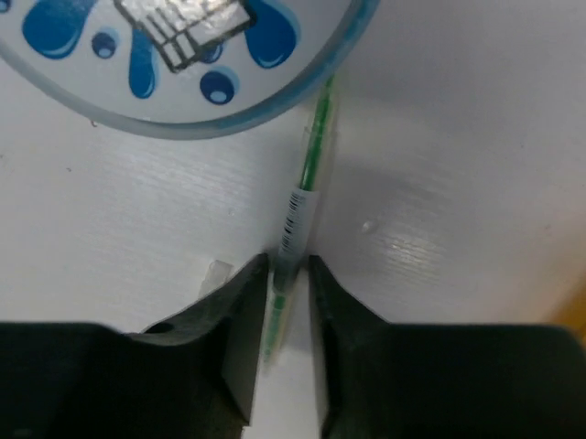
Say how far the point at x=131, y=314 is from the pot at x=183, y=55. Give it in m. About 0.148m apart.
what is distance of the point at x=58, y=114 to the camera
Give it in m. Roughly 0.125m.
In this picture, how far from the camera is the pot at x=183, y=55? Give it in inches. I'd estimate 2.0in.
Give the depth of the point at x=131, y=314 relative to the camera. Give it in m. It's roughly 0.167m from the lens.
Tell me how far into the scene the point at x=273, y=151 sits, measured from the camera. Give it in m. 0.128m from the camera.
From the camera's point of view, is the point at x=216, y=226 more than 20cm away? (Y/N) N
